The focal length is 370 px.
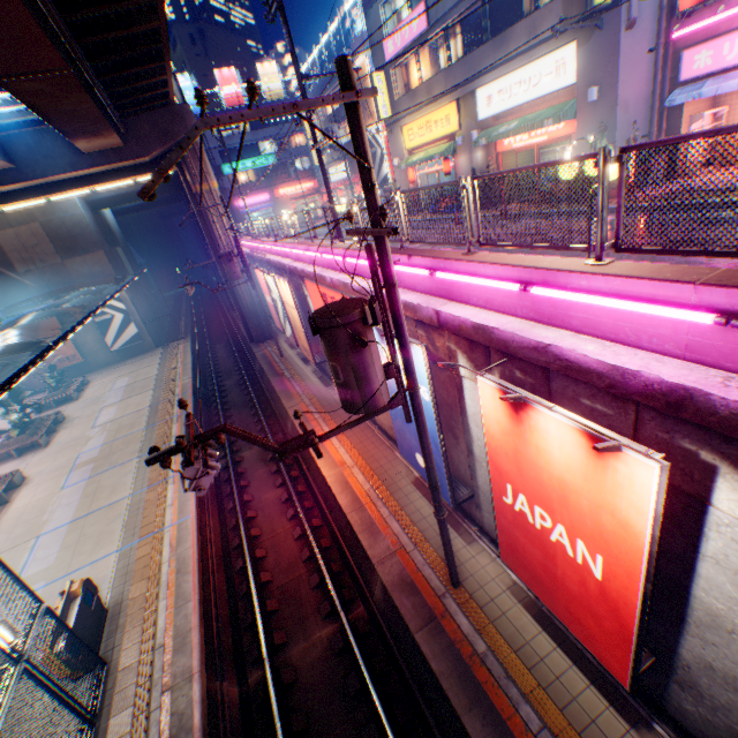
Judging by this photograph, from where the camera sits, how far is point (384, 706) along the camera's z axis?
309 inches

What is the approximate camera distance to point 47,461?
1917 cm

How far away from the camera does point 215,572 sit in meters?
11.6

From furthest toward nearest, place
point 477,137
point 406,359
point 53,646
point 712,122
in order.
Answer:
point 477,137 → point 712,122 → point 53,646 → point 406,359

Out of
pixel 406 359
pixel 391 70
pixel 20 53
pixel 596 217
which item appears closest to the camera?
pixel 596 217

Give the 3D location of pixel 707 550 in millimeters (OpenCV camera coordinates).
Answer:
(3783, 2030, 4125)

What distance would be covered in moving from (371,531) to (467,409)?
511cm

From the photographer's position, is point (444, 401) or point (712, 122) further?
point (712, 122)

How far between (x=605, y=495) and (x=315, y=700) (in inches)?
326

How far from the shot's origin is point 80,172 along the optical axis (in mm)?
20688

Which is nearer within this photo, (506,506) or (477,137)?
(506,506)

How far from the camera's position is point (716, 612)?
435 cm

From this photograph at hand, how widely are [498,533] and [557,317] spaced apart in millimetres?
4405

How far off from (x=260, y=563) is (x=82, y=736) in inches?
202

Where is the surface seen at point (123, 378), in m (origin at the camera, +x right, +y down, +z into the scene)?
(-18.98, 0.76, 28.58)

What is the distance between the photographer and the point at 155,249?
73688 mm

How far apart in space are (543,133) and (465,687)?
62.6 feet

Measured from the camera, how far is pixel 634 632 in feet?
15.5

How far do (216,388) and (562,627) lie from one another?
22889 mm

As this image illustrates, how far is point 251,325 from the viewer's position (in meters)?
27.9

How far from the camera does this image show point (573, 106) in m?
13.9

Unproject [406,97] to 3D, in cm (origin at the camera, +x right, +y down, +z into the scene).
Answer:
(226, -1634, 2220)

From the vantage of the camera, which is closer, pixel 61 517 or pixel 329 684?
pixel 329 684
